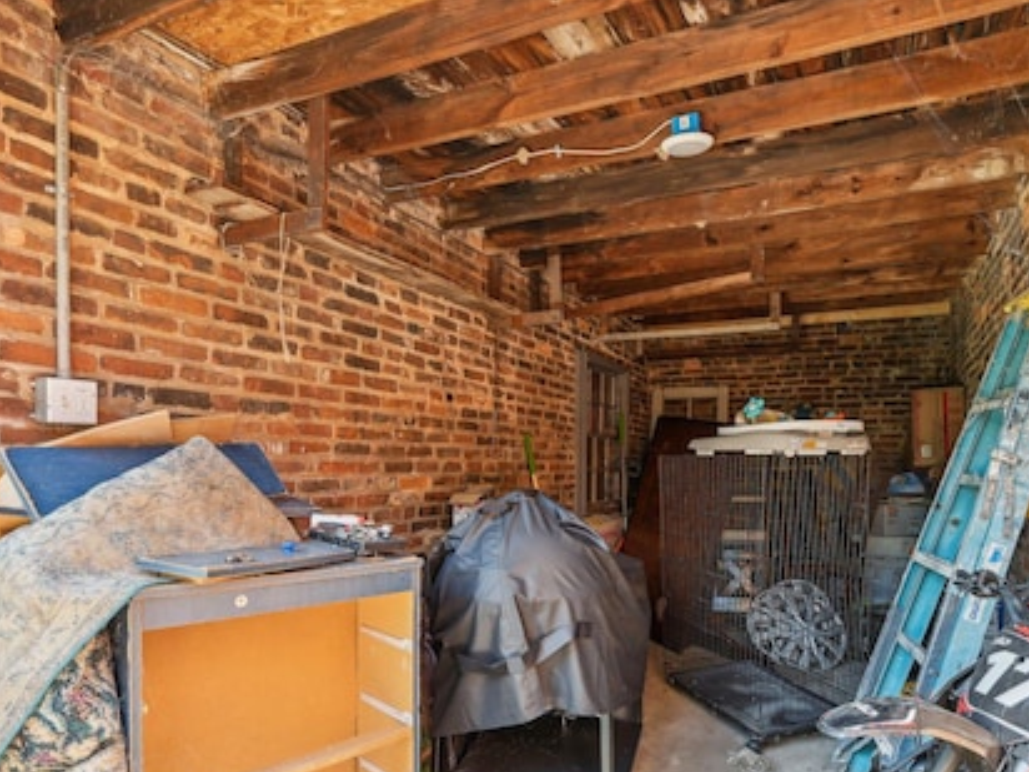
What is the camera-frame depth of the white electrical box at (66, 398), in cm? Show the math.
Edges: (33, 400), (98, 400)
Physical size across the line of sight ≈ 19.8 cm
Size in pixels = 98 - 33 = 65 px
Focal length ≈ 660 px
Distance from the camera = focal length * physical size / size in pixels = 660 * 19.8 / 65 = 201.0 cm
